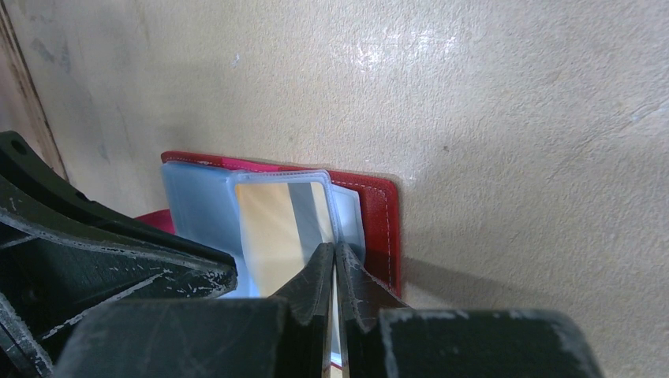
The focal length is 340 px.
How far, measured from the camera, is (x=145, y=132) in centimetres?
22.2

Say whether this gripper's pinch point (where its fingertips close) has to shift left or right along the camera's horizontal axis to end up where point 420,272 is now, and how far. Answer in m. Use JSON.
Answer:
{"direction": "right", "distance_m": 0.033}

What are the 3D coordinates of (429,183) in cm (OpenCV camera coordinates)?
(3.1, -0.4, 12.0)

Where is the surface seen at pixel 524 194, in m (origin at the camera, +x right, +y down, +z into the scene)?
(0.056, 0.000, 0.104)

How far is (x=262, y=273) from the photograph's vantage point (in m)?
0.18

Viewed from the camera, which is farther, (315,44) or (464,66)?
(315,44)

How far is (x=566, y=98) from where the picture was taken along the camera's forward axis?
89mm

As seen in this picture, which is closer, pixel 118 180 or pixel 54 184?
pixel 54 184

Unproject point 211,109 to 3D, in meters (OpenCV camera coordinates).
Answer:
(-0.067, -0.044, 0.175)

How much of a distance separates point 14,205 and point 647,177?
0.20 meters

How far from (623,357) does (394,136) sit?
9.9 cm

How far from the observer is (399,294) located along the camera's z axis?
0.14 meters

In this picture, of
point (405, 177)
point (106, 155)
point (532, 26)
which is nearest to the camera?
point (532, 26)

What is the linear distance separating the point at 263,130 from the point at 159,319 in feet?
0.44

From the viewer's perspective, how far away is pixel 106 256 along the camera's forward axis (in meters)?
0.14

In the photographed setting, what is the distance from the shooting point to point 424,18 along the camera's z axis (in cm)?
10.2

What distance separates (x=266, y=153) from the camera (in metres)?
0.16

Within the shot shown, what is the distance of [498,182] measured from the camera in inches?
4.20

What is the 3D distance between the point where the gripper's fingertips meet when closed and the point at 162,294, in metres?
0.09

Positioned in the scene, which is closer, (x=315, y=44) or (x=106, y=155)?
(x=315, y=44)

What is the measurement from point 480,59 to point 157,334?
0.333 feet

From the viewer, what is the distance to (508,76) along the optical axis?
0.312ft

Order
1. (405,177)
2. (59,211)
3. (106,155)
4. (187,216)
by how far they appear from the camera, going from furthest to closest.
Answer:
1. (106,155)
2. (187,216)
3. (59,211)
4. (405,177)

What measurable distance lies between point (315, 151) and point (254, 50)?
0.05 m

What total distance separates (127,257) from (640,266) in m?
0.18

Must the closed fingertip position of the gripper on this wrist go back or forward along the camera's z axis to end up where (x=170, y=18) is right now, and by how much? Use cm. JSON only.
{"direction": "forward", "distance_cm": 2.0}

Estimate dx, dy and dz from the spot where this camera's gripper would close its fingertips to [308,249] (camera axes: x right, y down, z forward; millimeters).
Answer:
(-14, 0, 13)
